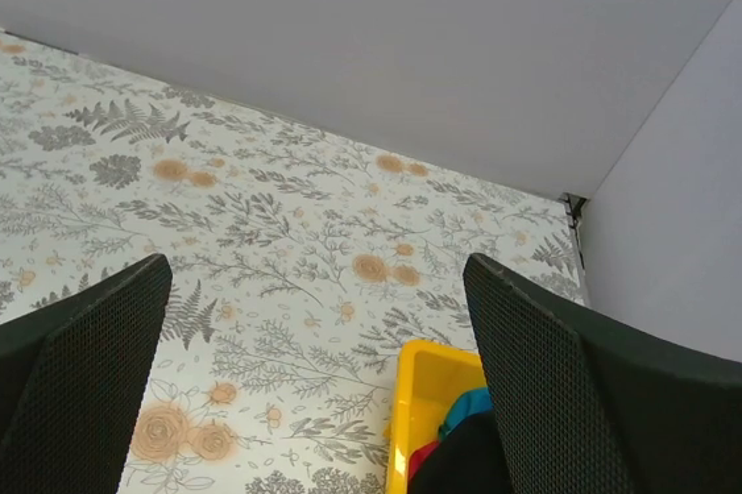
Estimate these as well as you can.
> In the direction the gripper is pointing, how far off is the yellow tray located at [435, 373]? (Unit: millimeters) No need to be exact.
82
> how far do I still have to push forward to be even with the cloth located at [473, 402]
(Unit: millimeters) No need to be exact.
54
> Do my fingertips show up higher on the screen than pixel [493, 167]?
no
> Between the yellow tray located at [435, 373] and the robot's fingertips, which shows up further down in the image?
the yellow tray located at [435, 373]
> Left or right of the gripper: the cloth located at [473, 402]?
right
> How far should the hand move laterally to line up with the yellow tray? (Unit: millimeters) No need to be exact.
96 right
